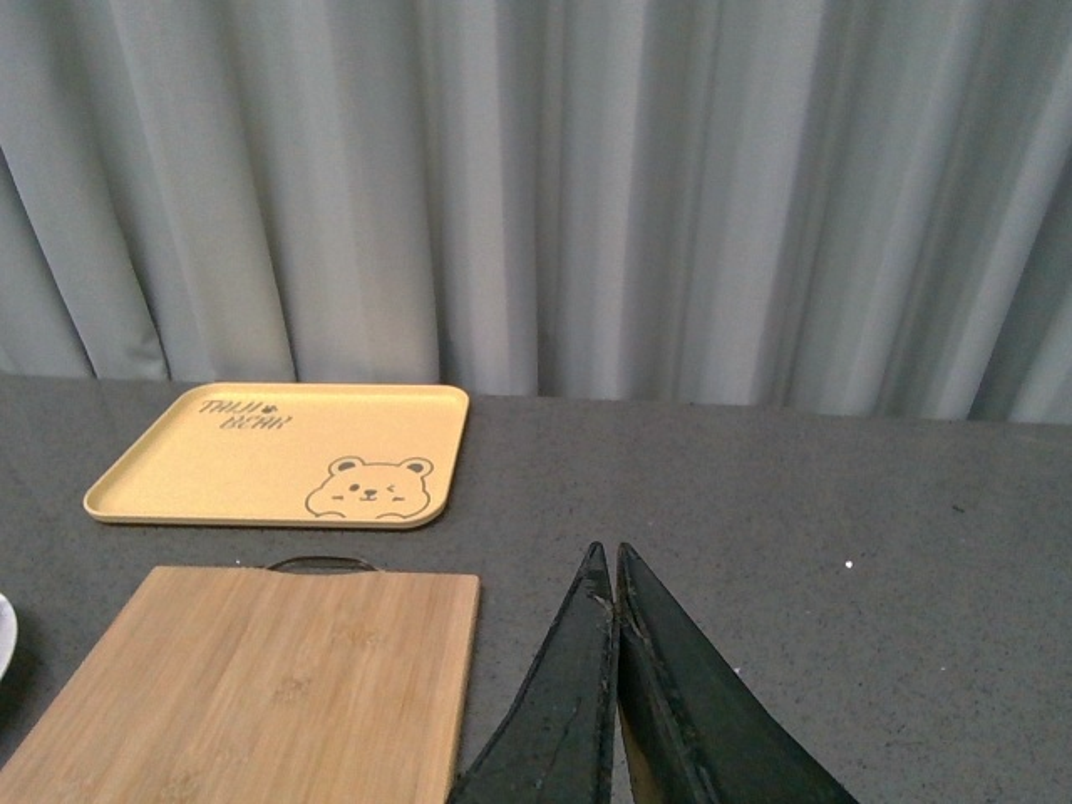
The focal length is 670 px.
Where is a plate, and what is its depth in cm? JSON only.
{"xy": [243, 453], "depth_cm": 64.4}
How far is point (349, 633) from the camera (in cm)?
43.2
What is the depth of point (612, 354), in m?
0.72
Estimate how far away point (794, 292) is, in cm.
69.0
